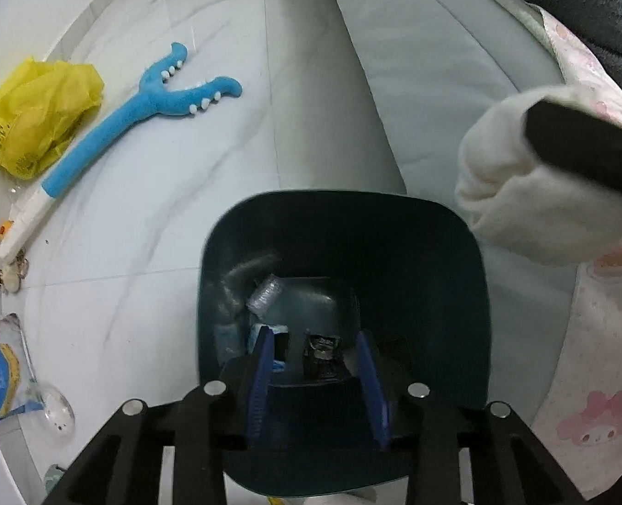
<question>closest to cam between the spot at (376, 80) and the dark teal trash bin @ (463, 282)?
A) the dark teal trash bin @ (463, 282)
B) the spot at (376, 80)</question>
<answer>A</answer>
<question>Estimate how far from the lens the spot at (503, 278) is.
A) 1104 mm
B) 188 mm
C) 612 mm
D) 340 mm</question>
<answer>B</answer>
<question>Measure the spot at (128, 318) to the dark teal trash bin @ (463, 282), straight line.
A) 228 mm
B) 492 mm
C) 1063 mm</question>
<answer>B</answer>
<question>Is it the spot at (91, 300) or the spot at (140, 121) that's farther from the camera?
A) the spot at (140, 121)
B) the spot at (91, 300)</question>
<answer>A</answer>
